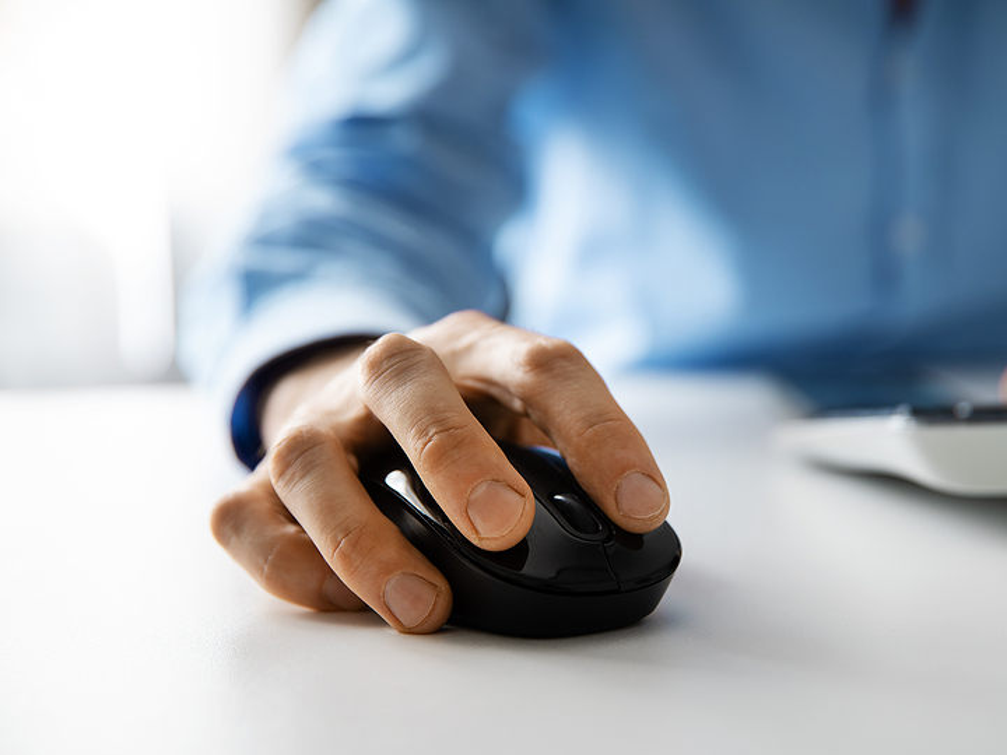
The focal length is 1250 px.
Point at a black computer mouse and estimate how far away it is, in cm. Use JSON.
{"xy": [544, 562], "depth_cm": 27.0}
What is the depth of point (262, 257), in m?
0.49
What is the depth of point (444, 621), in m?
0.28
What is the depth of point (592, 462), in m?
0.29
